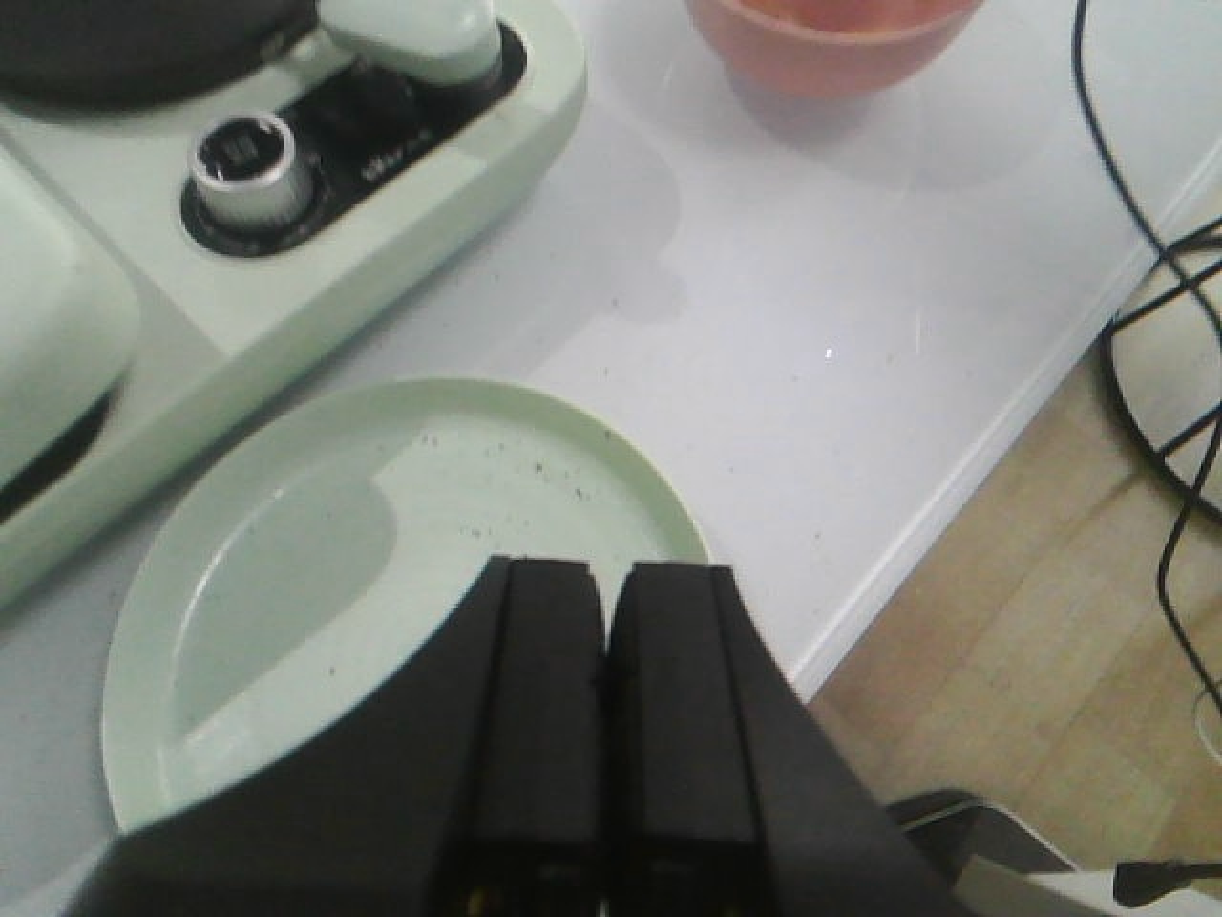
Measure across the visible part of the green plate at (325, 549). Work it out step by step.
Real span: about 16.9 cm
Edges: (108, 670), (614, 432)
Apparent span = sqrt((614 - 108)^2 + (670 - 432)^2) = 559 px
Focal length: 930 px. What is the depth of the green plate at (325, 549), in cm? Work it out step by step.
Distance = focal length * real span / apparent span = 930 * 16.9 / 559 = 28.1 cm
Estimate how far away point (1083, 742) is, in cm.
105.4
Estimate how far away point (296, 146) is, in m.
0.302
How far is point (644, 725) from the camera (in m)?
0.083
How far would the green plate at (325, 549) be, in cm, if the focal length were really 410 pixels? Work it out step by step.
Distance = focal length * real span / apparent span = 410 * 16.9 / 559 = 12.4 cm
